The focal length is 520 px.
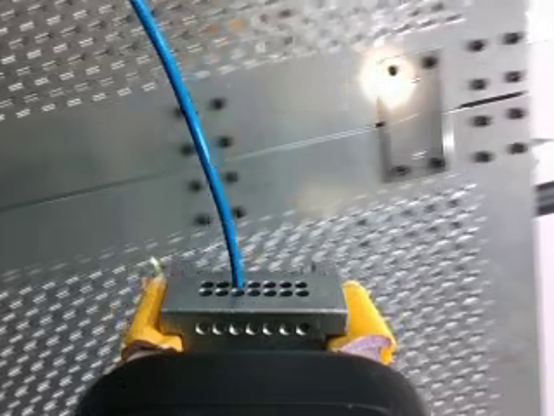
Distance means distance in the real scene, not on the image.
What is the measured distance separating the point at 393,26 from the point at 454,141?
0.107 meters

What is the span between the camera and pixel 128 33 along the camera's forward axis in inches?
15.62

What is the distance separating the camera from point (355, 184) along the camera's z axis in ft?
1.467

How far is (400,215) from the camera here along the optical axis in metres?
0.459

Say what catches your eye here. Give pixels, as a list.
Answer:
- blue cable (198, 148)

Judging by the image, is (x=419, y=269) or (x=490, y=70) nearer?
(x=490, y=70)

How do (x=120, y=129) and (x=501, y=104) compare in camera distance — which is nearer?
(x=120, y=129)

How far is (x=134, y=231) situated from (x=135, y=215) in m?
0.014

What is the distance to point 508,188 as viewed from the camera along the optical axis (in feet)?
1.527

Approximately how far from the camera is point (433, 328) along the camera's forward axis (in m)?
0.488

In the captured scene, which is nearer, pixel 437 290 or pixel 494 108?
pixel 494 108

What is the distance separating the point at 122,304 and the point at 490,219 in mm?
331

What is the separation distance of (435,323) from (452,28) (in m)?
0.255

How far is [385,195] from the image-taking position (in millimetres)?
452

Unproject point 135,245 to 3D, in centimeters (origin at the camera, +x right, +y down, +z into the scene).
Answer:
(-11.9, 3.1, 43.4)

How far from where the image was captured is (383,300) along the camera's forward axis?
475 millimetres

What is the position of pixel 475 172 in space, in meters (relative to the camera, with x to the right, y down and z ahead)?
(0.169, -0.030, 0.458)

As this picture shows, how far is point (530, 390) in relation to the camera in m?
0.516
